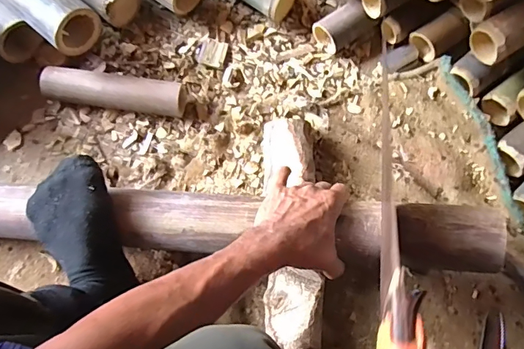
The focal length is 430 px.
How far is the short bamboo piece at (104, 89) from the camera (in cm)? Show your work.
Opposite edges: (39, 81), (186, 101)
Real size ≈ 23.7 cm
Apparent size = √((186 − 39)² + (101 − 81)²) = 148 px
Distance from the camera = focal length × real size ÷ apparent size = 430 × 23.7 ÷ 148 = 68.9 cm
